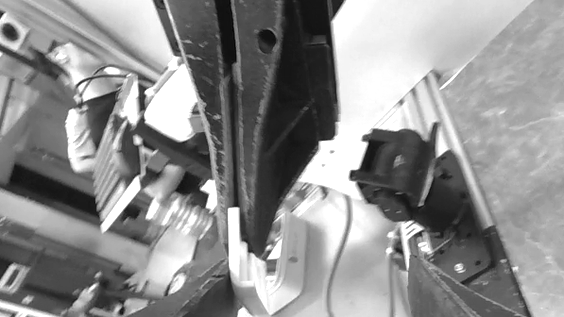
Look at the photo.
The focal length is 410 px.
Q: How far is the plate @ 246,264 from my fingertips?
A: 2.8 cm
